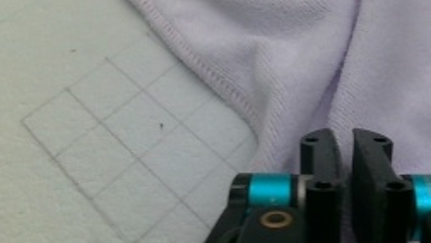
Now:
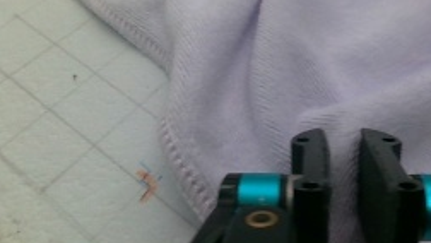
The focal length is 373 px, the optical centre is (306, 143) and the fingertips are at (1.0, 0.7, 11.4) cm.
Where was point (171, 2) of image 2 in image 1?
[260, 57]
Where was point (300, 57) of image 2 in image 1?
[381, 114]
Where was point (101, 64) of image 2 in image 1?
[187, 113]
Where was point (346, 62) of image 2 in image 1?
[427, 123]
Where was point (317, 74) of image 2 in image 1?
[398, 133]
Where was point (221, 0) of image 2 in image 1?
[306, 53]
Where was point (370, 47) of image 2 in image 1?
out of view
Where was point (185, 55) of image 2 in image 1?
[276, 115]
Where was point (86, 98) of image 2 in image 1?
[173, 149]
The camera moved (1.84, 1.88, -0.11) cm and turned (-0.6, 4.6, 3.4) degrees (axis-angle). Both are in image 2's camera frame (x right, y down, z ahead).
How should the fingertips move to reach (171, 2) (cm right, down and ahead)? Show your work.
In image 1: (260, 57)
Lens distortion: small
With the camera's turn undone = (260, 57) rotated by (0.6, -4.6, -3.4) degrees = (224, 55)
Shift in x = 224 - 171 = 53 px
Pixels from centre = 224 - 306 = -82 px
Depth = (focal length × move right - pixels from centre × move ahead) / shift = (373 × 1.84 - (-82) × (-0.11)) / 53 = (686.32 - 9.02) / 53 = 677.3 / 53 = 12.8 cm
Right of the camera = (x - centre x) × depth / focal length = (171 - 306) × 12.8 / 373 = -4.6 cm
Down from the camera = (y - centre y) × depth / focal length = (2 - 143) × 12.8 / 373 = -4.8 cm
Offset = (right, down, depth) - fingertips = (-4.6, -4.8, 12.8) - (1.0, 0.7, 11.4) = (-5.6, -5.5, 1.4) cm
Between the fingers? no
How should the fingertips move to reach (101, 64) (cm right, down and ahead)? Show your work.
In image 1: (187, 113)
Lens distortion: small
With the camera's turn undone = (187, 113) rotated by (0.6, -4.6, -3.4) degrees = (151, 116)
Shift in y = 116 - 64 = 52 px
Pixels from centre = 116 - 143 = -27 px
Depth = (focal length × move down - pixels from centre × move ahead) / shift = (373 × 1.88 - (-27) × (-0.11)) / 52 = (701.24 - 2.97) / 52 = 698.27 / 52 = 13.4 cm
Right of the camera = (x - centre x) × depth / focal length = (101 - 306) × 13.4 / 373 = -7.4 cm
Down from the camera = (y - centre y) × depth / focal length = (64 - 143) × 13.4 / 373 = -2.8 cm
Offset = (right, down, depth) - fingertips = (-7.4, -2.8, 13.4) - (1.0, 0.7, 11.4) = (-8.4, -3.5, 2.0) cm
Between the fingers? no
